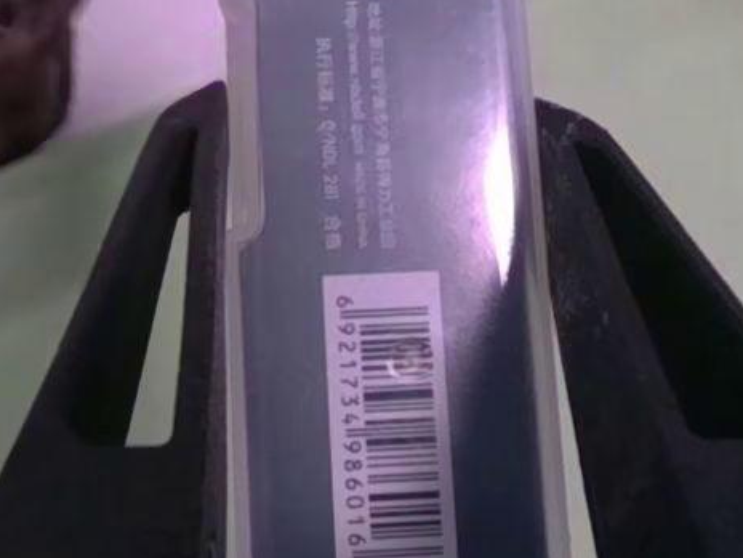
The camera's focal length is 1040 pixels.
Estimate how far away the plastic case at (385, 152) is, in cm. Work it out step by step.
Real span ~ 4.5 cm
Edge pixels: (231, 163), (533, 142)
Apparent span = sqrt((533 - 231)**2 + (163 - 142)**2) = 303 px
Distance = focal length * real span / apparent span = 1040 * 4.5 / 303 = 15.4 cm
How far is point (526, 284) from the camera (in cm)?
15.0
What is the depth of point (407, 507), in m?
0.144
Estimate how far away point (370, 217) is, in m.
0.152
